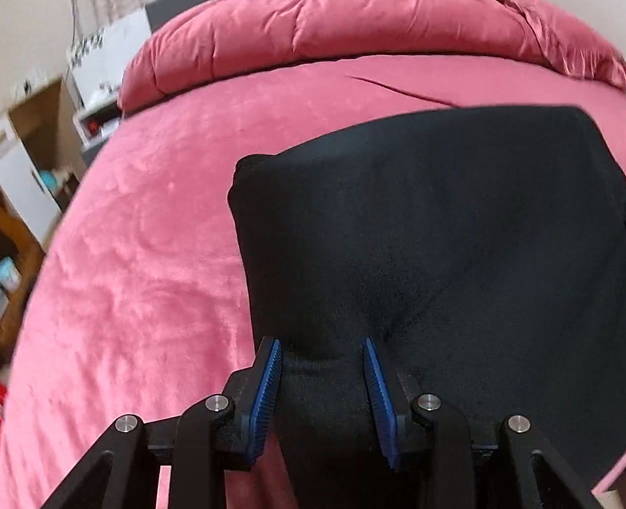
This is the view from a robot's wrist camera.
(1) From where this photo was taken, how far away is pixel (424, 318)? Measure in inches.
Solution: 5.3 in
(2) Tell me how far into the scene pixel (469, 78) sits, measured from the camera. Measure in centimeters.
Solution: 44.2 cm
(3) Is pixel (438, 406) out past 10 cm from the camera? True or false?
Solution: false
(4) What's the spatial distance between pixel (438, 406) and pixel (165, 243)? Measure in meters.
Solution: 0.241 m
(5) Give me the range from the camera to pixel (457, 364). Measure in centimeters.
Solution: 12.0 cm
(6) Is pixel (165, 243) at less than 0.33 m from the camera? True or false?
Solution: true
